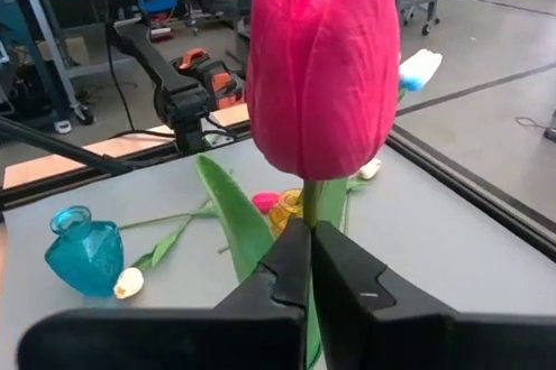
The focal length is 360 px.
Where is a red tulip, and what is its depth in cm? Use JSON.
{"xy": [320, 93], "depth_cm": 8.3}
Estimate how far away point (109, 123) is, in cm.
256.5
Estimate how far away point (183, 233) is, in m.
0.573
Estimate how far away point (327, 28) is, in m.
0.079
